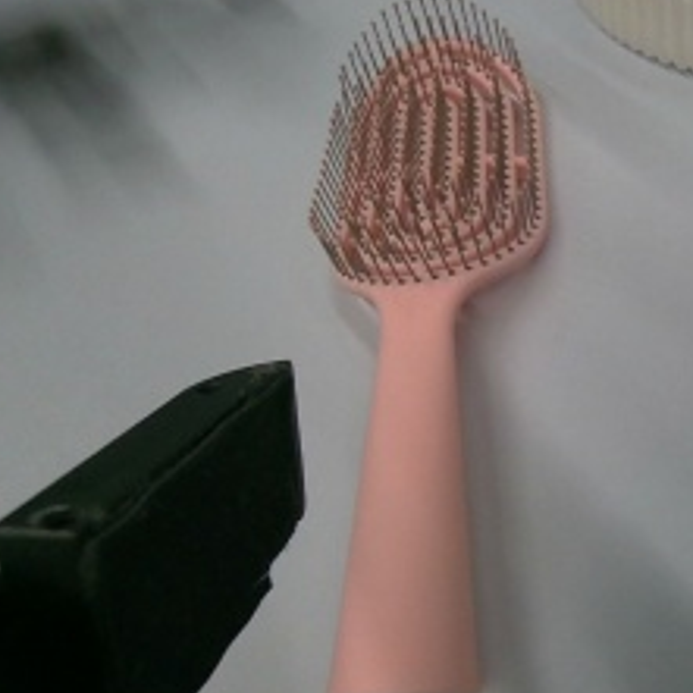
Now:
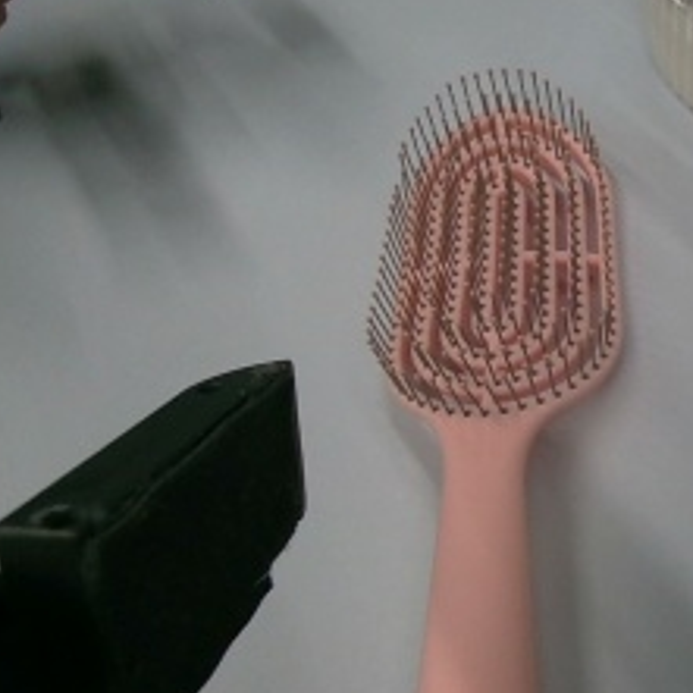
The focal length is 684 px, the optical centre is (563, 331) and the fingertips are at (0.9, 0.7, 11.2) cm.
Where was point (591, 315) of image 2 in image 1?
[517, 204]
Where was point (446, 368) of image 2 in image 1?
[386, 251]
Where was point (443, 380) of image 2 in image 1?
[382, 261]
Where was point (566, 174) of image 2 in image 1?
[494, 90]
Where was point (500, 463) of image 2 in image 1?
[432, 318]
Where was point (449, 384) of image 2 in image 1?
[388, 262]
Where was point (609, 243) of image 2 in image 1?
[534, 147]
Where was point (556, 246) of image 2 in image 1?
[486, 150]
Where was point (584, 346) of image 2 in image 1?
[510, 227]
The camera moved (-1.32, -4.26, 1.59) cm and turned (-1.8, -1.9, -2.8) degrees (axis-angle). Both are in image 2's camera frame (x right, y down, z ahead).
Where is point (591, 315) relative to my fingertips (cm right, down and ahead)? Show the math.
Match in image 1: (517, 204)
Lens distortion: small
With the camera's turn undone = (517, 204) rotated by (1.8, 1.9, 2.8) degrees = (546, 180)
Shift in y = 180 - 315 = -135 px
Pixels from centre = 180 - 331 = -151 px
Depth = (focal length × move down - pixels from centre × move ahead) / shift = (684 × (-4.26) - (-151) × 1.59) / (-135) = (-2913.84 - (-240.09)) / (-135) = -2673.75 / (-135) = 19.8 cm
Right of the camera = (x - centre x) × depth / focal length = (591 - 563) × 19.8 / 684 = 0.8 cm
Down from the camera = (y - centre y) × depth / focal length = (315 - 331) × 19.8 / 684 = -0.5 cm
Offset = (right, down, depth) - fingertips = (0.8, -0.5, 19.8) - (0.9, 0.7, 11.2) = (-0.1, -1.2, 8.6) cm
Would closing now pinch that exact spot? no
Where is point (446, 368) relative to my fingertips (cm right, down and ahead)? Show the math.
Match in image 1: (386, 251)
Lens distortion: small
With the camera's turn undone = (386, 251) rotated by (1.8, 1.9, 2.8) degrees = (414, 222)
Shift in y = 222 - 368 = -146 px
Pixels from centre = 222 - 331 = -109 px
Depth = (focal length × move down - pixels from centre × move ahead) / shift = (684 × (-4.26) - (-109) × 1.59) / (-146) = (-2913.84 - (-173.31)) / (-146) = -2740.53 / (-146) = 18.8 cm
Right of the camera = (x - centre x) × depth / focal length = (446 - 563) × 18.8 / 684 = -3.2 cm
Down from the camera = (y - centre y) × depth / focal length = (368 - 331) × 18.8 / 684 = 1.0 cm
Offset = (right, down, depth) - fingertips = (-3.2, 1.0, 18.8) - (0.9, 0.7, 11.2) = (-4.1, 0.3, 7.6) cm
Would closing now pinch that exact spot? no
